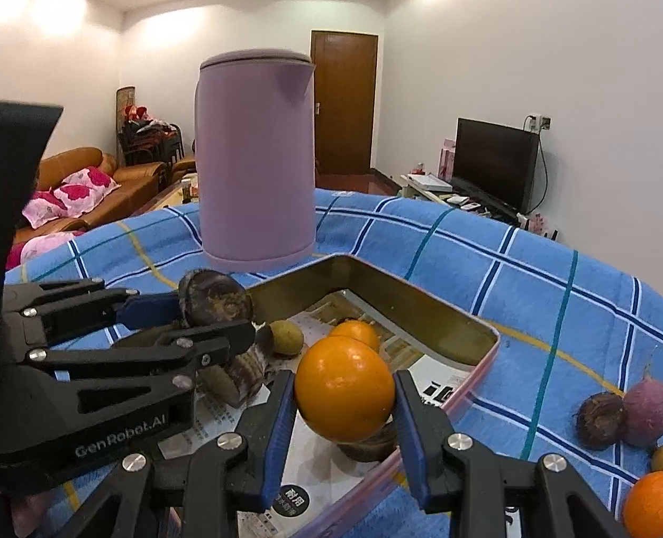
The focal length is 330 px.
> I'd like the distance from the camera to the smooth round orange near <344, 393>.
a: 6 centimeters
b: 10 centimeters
b
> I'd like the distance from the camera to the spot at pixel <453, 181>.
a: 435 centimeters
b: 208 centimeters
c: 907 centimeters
b
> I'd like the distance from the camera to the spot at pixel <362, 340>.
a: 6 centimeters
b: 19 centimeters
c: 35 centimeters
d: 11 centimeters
b
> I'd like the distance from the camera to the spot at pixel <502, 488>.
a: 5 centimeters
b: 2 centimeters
a
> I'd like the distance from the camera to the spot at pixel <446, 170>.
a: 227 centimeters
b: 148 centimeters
a
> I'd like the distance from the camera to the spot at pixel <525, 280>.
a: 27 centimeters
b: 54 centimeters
a
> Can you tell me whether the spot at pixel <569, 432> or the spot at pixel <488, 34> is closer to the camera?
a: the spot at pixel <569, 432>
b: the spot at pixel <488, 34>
a
